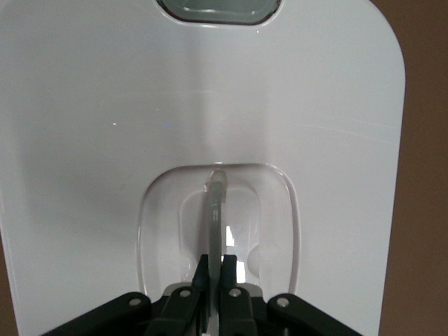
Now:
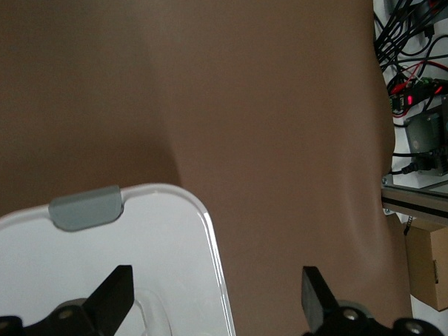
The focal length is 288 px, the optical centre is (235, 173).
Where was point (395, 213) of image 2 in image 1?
out of view
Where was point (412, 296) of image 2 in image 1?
out of view
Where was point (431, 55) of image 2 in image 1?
out of view
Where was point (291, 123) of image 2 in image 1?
[443, 26]
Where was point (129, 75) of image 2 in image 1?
out of view
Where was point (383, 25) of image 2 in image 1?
out of view
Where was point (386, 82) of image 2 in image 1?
out of view
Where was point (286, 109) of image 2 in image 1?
[443, 4]
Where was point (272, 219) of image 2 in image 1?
hidden
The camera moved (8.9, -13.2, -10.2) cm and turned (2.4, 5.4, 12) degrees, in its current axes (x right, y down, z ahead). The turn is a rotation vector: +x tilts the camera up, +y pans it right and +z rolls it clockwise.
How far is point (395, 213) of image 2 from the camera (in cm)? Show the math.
Match in image 1: out of view, so can't triangulate
Depth ≈ 55.0 cm
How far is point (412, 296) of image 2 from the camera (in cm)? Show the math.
Match in image 1: out of view, so can't triangulate
Depth ≈ 60.1 cm
